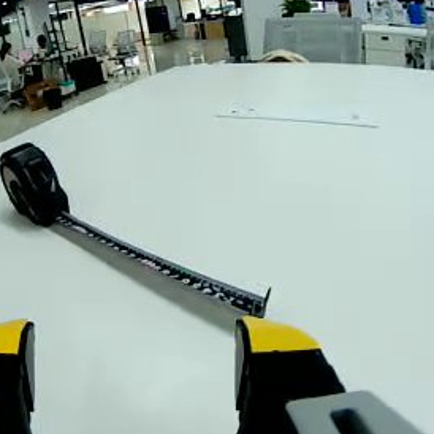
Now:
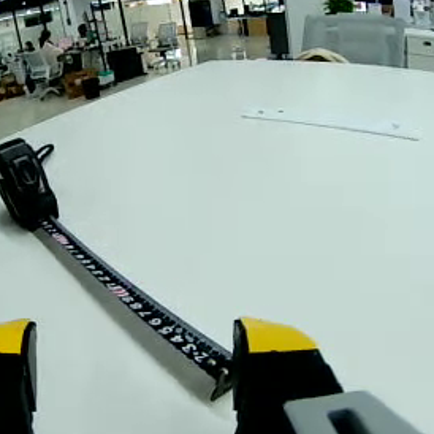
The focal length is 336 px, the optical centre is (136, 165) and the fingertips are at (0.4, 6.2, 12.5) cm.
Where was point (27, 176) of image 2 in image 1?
[43, 175]
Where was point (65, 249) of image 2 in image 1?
[87, 239]
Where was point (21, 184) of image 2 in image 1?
[36, 183]
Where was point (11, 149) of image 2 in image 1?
[24, 152]
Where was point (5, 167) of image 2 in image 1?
[19, 168]
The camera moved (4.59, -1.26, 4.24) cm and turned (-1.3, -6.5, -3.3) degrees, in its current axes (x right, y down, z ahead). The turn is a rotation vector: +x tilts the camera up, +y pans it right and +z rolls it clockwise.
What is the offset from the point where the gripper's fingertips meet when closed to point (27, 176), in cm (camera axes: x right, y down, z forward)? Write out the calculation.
Same point in image 1: (43, 175)
Lens distortion: small
Without the rotation = (43, 175) rotated by (1.3, 6.5, 3.3) degrees = (83, 163)
Shift in x = 83 - 27 = 56 px
Pixels from centre = 83 - 136 = -53 px
Depth = (focal length * move right - pixels from centre * move ahead) / shift = (336 * 4.59 - (-53) * 4.24) / 56 = (1542.24 - (-224.72)) / 56 = 1766.96 / 56 = 31.6 cm
Right of the camera ~ -10.7 cm
Down from the camera ~ 1.1 cm
From the fingertips = (right, down, depth) - fingertips = (-10.7, 1.1, 31.6) - (0.4, 6.2, 12.5) = (-11.1, -5.1, 19.1) cm
Between the fingers? no
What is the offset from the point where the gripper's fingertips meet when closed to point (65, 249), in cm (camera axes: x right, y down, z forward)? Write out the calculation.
Same point in image 1: (87, 239)
Lens distortion: small
Without the rotation = (87, 239) rotated by (1.3, 6.5, 3.3) degrees = (122, 228)
Shift in x = 122 - 65 = 57 px
Pixels from centre = 122 - 136 = -14 px
Depth = (focal length * move right - pixels from centre * move ahead) / shift = (336 * 4.59 - (-14) * 4.24) / 57 = (1542.24 - (-59.36)) / 57 = 1601.6 / 57 = 28.1 cm
Right of the camera ~ -6.2 cm
Down from the camera ~ 7.3 cm
From the fingertips = (right, down, depth) - fingertips = (-6.2, 7.3, 28.1) - (0.4, 6.2, 12.5) = (-6.6, 1.1, 15.6) cm
Between the fingers? no
